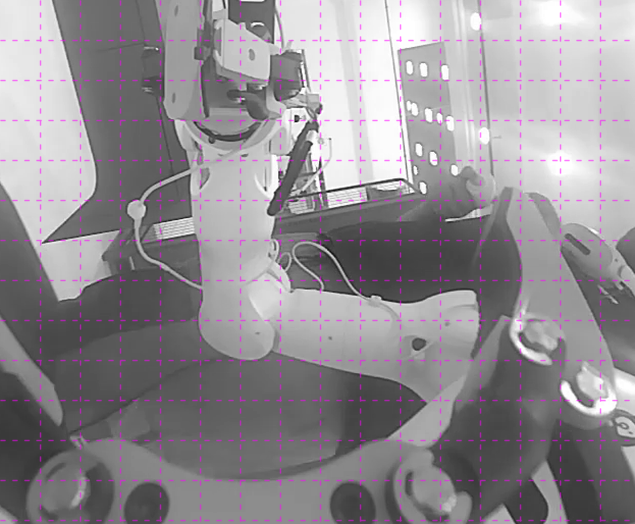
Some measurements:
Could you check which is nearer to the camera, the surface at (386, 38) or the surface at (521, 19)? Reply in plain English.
It looks like the surface at (521, 19) is nearer.
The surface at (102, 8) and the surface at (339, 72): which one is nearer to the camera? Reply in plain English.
Pretty sure it's the surface at (102, 8).
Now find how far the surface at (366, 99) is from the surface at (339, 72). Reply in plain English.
Somewhere around 0.55 metres.
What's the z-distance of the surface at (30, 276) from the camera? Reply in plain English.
It's roughly 0.10 metres from the lens.
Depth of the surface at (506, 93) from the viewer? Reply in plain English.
It's about 6.20 metres away.
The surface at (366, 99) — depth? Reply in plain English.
Somewhere near 6.99 metres.
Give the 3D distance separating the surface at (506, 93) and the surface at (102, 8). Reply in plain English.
Looks like 6.40 metres.
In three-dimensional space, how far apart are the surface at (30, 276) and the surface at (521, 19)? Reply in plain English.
Roughly 6.78 metres.
